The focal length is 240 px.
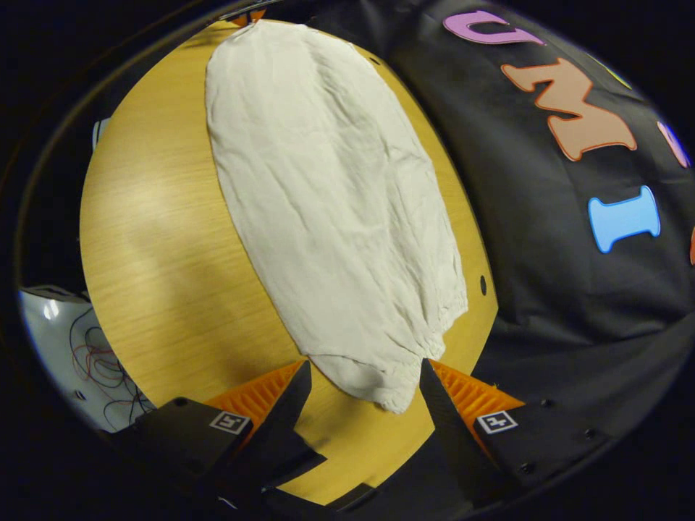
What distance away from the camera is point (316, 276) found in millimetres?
167

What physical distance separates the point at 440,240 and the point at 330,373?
0.959 ft

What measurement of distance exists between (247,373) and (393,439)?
7.72 inches

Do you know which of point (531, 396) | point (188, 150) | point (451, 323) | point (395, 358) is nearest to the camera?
point (188, 150)

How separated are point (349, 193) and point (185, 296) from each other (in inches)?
6.52

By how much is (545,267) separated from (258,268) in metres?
0.691

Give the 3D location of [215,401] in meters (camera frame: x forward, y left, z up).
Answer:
(0.079, 0.067, -0.077)

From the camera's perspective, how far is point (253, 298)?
0.137 metres

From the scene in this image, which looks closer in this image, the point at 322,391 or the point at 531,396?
the point at 322,391

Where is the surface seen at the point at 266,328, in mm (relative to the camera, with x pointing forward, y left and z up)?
(137, 53, -49)

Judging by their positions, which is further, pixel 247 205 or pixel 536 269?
pixel 536 269

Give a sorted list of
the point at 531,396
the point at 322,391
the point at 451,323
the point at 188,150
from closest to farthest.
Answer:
the point at 188,150, the point at 322,391, the point at 451,323, the point at 531,396

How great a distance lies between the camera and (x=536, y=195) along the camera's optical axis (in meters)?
0.428

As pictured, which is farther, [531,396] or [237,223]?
[531,396]

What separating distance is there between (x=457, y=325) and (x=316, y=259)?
0.304 m

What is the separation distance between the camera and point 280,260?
0.153m

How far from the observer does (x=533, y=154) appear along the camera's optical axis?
0.384m

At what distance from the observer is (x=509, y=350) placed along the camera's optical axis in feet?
2.023

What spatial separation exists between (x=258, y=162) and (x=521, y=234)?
25.31 inches

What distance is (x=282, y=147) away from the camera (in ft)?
0.547

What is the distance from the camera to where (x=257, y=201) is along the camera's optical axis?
14.8 centimetres

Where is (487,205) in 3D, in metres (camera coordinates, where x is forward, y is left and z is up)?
(0.552, -0.391, 0.180)

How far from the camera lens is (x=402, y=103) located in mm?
455
